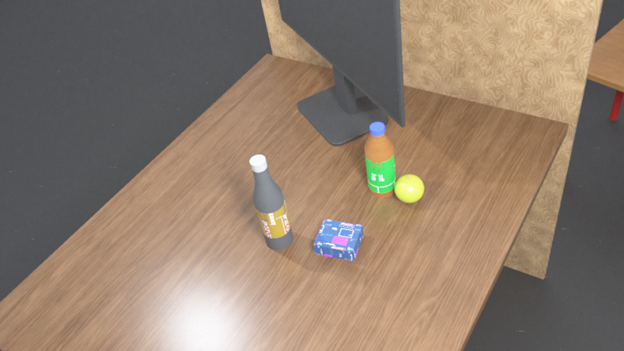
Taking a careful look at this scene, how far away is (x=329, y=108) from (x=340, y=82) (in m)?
0.100

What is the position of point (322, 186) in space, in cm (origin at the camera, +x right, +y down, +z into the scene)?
(2.5, 2.5, 137.7)

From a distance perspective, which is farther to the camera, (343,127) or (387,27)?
(343,127)

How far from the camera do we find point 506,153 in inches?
53.89

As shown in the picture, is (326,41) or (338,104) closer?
(326,41)

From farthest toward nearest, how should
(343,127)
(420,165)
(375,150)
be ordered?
(343,127)
(420,165)
(375,150)

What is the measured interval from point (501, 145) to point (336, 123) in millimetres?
401

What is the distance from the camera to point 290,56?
1.829m

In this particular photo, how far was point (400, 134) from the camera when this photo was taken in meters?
1.469

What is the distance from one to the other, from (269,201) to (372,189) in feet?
0.881

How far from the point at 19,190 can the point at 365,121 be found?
1.749 metres

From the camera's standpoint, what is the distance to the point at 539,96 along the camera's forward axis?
1.450m

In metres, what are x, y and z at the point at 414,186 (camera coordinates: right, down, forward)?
(0.215, 0.023, 1.263)

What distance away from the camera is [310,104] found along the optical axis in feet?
5.219

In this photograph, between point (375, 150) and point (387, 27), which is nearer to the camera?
point (387, 27)

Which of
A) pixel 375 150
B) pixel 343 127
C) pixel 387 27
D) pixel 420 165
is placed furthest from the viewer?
pixel 343 127

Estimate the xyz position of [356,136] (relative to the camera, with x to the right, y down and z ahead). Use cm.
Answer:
(10.9, -9.5, 147.3)

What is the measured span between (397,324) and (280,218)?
0.306m

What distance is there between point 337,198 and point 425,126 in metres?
0.310

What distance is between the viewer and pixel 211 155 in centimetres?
151.2

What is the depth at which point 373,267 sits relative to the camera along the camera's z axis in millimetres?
1193

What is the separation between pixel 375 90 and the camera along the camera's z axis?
1.295 m

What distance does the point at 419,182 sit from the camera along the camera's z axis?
1273 millimetres
